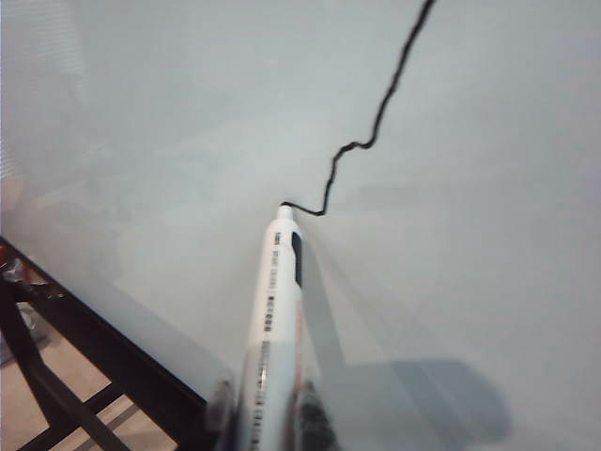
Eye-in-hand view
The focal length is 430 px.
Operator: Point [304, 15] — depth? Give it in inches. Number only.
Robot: 5.8
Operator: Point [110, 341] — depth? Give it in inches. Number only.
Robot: 17.5
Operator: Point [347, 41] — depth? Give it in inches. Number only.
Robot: 5.5
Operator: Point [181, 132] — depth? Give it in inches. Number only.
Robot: 8.7
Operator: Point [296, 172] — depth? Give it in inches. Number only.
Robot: 7.0
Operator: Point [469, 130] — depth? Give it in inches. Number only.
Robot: 5.0
